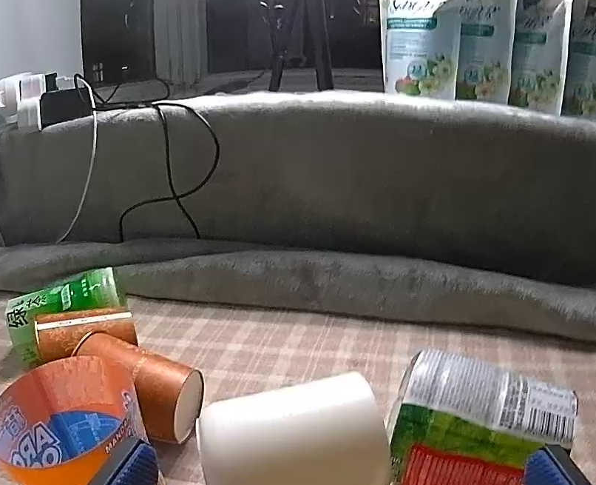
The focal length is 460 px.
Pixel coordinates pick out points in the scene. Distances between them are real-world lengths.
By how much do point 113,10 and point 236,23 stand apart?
0.347 meters

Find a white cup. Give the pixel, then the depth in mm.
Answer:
(290, 445), 205 mm

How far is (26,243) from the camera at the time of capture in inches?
21.37

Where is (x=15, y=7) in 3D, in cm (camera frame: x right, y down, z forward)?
(-45.8, -39.9, 56.2)

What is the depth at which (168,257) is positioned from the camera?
0.472m

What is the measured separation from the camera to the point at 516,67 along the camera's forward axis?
457 mm

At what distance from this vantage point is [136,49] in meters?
1.061

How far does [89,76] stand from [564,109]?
2.888 ft

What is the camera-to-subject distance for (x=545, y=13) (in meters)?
0.418

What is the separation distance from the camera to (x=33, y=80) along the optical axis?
18.87 inches

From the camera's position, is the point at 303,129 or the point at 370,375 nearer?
the point at 370,375

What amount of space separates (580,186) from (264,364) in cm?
33.1

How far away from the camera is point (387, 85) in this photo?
513 millimetres

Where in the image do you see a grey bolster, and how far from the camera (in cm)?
(335, 286), 41.9 cm

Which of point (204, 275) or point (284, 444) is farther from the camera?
point (204, 275)

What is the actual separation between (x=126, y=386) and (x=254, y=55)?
1162mm

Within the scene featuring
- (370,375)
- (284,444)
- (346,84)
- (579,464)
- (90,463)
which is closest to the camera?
(90,463)

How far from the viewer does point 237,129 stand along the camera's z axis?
430 mm

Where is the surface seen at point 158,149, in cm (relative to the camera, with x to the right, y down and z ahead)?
(-14.4, -9.9, 45.3)
